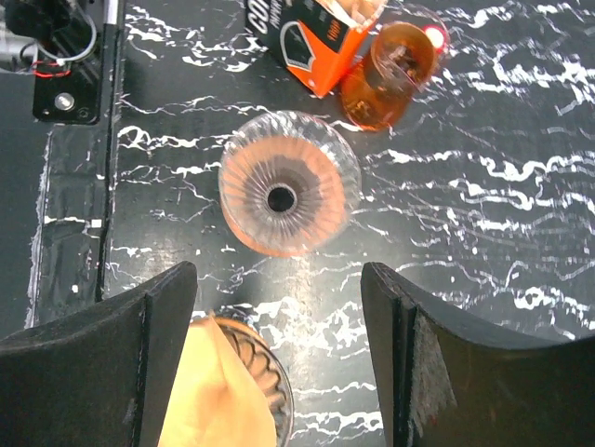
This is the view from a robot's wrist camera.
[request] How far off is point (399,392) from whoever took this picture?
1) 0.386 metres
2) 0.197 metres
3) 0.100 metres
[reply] 3)
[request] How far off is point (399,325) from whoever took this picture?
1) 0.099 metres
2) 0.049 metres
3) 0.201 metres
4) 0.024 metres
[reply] 1)
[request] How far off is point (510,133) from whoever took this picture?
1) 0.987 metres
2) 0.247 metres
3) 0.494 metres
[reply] 3)
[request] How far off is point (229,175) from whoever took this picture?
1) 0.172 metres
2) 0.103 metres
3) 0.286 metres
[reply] 3)
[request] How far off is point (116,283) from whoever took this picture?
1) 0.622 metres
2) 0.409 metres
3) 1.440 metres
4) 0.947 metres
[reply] 2)
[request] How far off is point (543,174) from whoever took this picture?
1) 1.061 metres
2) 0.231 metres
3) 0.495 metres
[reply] 3)
